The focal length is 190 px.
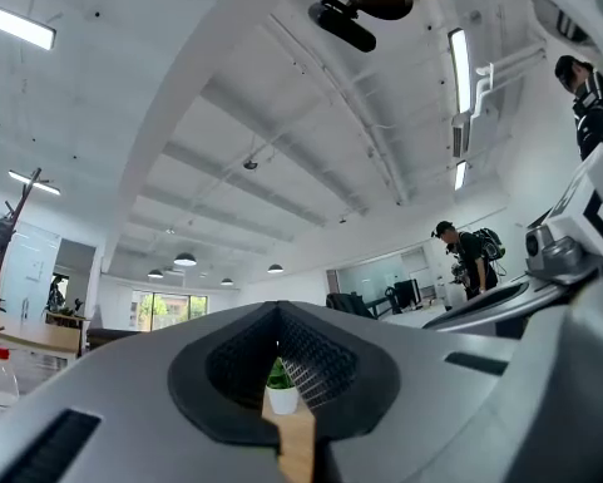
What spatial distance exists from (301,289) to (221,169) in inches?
189.25

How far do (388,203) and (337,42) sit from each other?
4869 millimetres

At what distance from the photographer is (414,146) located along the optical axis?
127.21 inches

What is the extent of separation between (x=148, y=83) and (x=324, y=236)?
606.1cm

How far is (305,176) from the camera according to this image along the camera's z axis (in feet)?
13.056

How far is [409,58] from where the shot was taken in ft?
5.245

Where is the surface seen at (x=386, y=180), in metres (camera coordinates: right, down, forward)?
(1.944, -1.324, 3.987)

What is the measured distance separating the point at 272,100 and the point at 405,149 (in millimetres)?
2759

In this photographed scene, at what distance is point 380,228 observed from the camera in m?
5.675

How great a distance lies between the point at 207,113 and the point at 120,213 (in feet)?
6.003

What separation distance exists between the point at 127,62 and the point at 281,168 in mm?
3134

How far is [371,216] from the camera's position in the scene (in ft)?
19.187

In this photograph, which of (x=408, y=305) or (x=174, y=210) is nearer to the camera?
(x=408, y=305)

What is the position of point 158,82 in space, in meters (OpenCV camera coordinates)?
(-1.787, -1.991, 1.465)

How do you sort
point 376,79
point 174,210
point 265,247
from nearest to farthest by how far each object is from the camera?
1. point 376,79
2. point 174,210
3. point 265,247

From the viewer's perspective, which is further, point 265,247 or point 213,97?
point 265,247

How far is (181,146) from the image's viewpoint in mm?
2575

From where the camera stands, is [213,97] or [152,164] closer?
[152,164]

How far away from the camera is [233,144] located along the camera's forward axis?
9.216 ft

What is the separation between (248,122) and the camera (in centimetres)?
228.4

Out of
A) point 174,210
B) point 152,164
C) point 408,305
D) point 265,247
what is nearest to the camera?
point 152,164

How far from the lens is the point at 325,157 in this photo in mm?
3413

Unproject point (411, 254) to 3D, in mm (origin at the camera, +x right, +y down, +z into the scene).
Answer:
(3275, 439, 5392)
